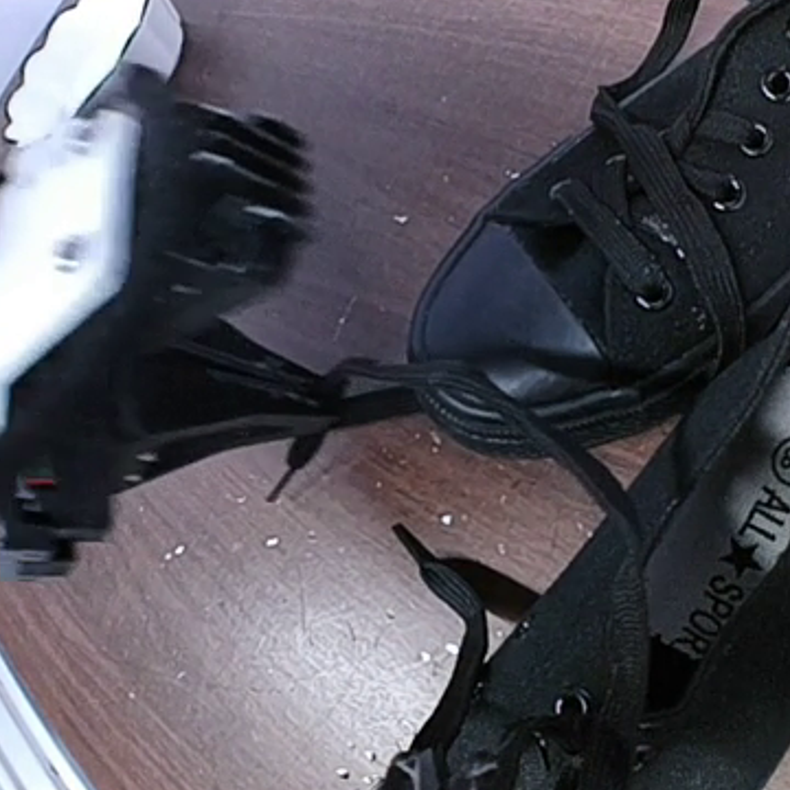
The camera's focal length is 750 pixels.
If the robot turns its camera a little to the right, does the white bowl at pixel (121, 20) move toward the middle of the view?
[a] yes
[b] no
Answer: [b] no
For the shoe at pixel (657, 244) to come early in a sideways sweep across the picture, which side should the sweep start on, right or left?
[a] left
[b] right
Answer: [b] right
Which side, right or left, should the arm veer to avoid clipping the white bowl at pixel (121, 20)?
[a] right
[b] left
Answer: [a] right
